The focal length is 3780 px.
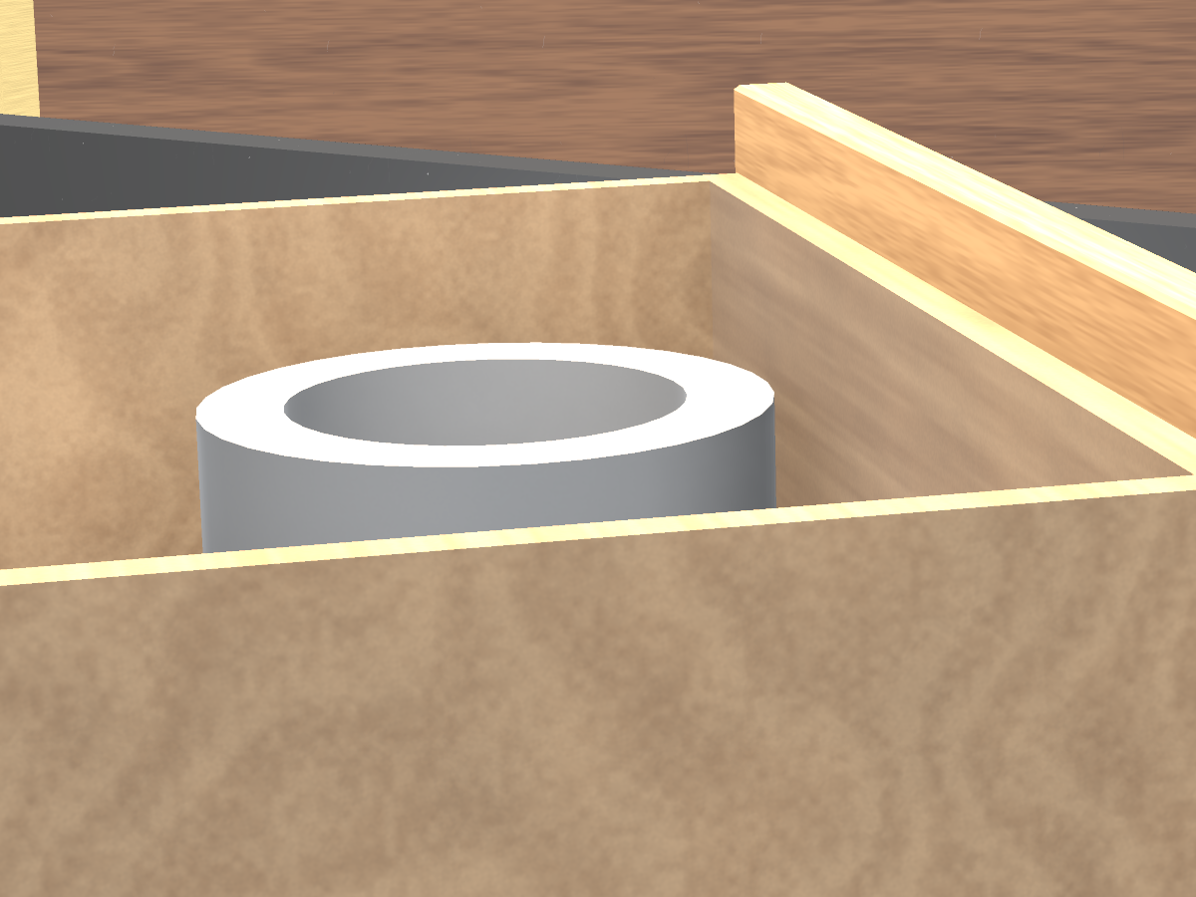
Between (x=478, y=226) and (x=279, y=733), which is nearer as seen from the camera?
(x=279, y=733)

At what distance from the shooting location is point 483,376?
749 millimetres

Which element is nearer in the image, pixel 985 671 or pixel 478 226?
pixel 985 671

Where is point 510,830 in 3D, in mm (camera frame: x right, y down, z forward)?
(-11, 50, 495)

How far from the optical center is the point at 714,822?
501 millimetres

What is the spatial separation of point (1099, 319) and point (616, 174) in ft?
1.788

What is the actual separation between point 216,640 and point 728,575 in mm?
67

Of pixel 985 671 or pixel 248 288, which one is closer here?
pixel 985 671

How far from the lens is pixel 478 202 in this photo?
2.504 feet

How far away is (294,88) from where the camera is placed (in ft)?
12.794

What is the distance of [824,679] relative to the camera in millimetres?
500

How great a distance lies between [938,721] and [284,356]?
0.933ft

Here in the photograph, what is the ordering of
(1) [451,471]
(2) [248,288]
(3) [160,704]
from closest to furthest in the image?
(3) [160,704] → (1) [451,471] → (2) [248,288]

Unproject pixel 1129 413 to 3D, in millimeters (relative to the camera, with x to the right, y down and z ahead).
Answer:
(78, -5, 552)

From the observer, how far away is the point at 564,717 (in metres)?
0.493

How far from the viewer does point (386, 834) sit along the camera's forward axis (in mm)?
491

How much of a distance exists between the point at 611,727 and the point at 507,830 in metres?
0.019

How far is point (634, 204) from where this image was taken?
770mm

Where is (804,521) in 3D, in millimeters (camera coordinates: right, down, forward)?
(27, 10, 494)

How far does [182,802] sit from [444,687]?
3.7 cm

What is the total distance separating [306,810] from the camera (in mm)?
488

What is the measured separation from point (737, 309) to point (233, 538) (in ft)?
0.414

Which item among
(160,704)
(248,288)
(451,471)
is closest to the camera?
(160,704)
